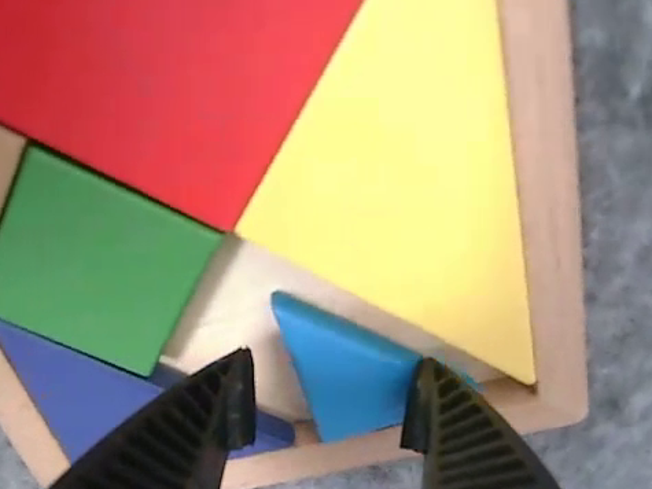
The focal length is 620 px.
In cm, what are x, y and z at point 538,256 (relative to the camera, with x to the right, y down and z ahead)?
(3.8, 0.2, 11.3)

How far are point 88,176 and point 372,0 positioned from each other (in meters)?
0.054

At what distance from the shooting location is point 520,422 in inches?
5.07

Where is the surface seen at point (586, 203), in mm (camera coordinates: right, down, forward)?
(45, -7, 110)

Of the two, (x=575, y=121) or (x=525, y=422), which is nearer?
(x=575, y=121)

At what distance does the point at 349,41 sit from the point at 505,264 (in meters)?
0.048

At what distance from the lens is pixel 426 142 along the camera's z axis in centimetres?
10.4

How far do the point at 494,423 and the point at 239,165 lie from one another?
0.197 ft

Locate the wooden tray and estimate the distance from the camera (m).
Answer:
[551, 219], 0.109 m

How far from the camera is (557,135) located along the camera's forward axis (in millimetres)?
103

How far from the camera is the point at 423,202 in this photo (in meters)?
0.109

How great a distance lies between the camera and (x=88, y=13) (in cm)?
9.3

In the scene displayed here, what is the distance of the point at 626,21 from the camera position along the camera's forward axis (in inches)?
3.82

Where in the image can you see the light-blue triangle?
[353, 371]

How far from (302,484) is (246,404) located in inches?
1.49

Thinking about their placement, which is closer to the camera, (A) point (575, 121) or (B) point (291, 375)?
(A) point (575, 121)

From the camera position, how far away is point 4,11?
9.2 centimetres

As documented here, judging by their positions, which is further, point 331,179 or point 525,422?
point 525,422

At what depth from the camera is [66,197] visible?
0.345 feet
